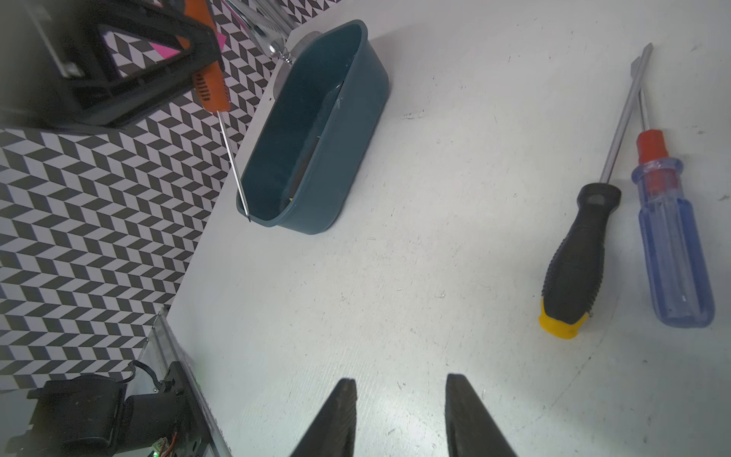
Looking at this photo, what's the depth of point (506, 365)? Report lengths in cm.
Around 16.3 cm.

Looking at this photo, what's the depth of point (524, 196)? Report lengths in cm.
Around 18.7 cm.

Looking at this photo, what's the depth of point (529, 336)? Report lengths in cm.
Around 16.0 cm.

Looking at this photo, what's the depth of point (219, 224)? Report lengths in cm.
Around 52.2 cm.

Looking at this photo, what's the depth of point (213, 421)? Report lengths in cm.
Around 32.0 cm.

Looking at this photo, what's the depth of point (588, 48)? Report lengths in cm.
Around 19.4 cm.

